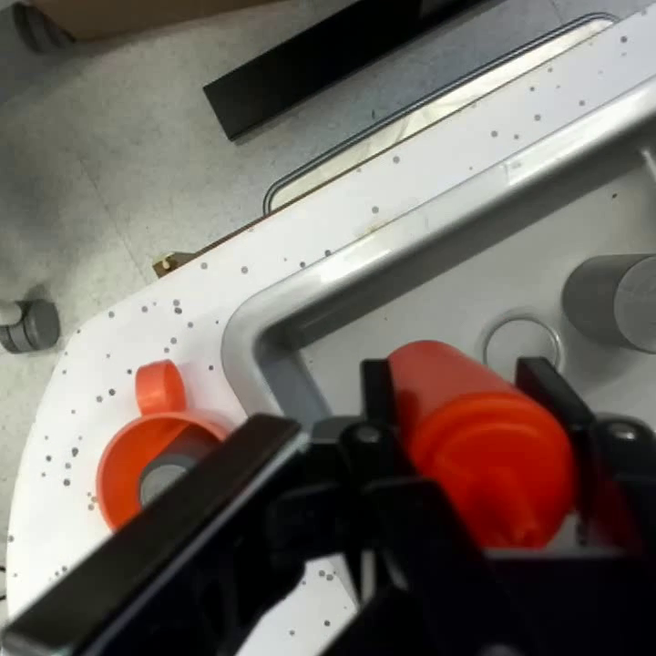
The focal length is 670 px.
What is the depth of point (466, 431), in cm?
12.5
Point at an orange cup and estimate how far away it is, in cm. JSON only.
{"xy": [165, 422], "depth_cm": 25.5}
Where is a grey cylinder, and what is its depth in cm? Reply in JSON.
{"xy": [635, 299], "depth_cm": 28.8}
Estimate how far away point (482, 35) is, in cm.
82.5
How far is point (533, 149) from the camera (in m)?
0.281
